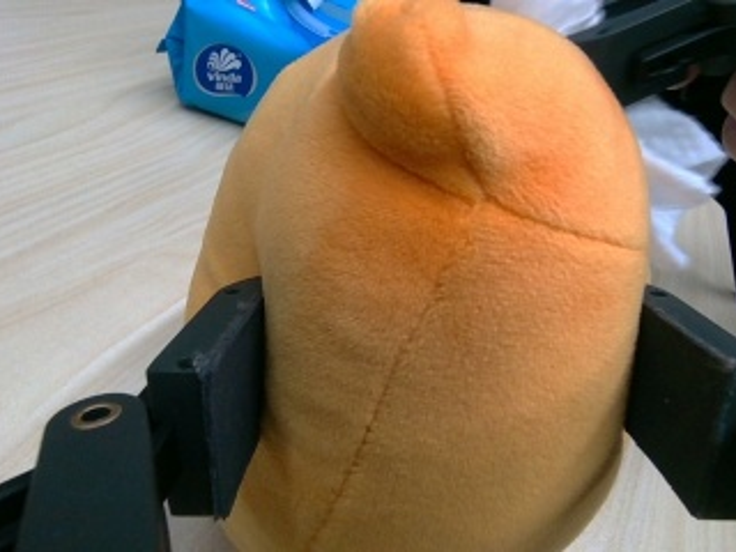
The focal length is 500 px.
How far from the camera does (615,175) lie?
0.068 m

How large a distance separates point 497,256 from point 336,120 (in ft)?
0.096

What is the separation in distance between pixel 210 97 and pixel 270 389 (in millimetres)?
249

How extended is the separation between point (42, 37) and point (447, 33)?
368 mm

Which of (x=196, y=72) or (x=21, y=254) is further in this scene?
(x=196, y=72)

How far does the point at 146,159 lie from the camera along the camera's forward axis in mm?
255

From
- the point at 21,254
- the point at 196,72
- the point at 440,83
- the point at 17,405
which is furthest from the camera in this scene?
the point at 196,72

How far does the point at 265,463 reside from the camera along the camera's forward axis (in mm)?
82

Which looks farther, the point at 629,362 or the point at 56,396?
the point at 56,396

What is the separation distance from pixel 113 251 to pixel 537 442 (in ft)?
0.619

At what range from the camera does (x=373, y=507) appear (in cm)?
7.0

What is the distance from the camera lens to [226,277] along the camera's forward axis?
0.096 meters

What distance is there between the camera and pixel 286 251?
7.3 cm

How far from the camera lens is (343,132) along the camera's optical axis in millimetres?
70

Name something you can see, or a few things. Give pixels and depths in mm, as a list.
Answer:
- orange plush toy (435,300): 65 mm

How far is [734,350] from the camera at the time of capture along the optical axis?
6.7 centimetres

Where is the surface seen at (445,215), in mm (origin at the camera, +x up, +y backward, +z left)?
(8, -65, -10)

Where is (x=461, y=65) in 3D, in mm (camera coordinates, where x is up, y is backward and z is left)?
(27, -62, -12)
